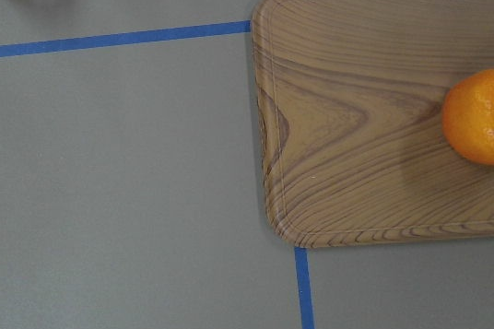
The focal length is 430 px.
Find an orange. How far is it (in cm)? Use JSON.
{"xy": [468, 107], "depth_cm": 30.9}
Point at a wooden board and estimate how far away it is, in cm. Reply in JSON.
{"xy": [359, 61], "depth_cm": 35.5}
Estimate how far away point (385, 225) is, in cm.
34.6
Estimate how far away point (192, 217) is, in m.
0.364
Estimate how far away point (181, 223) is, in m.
0.365
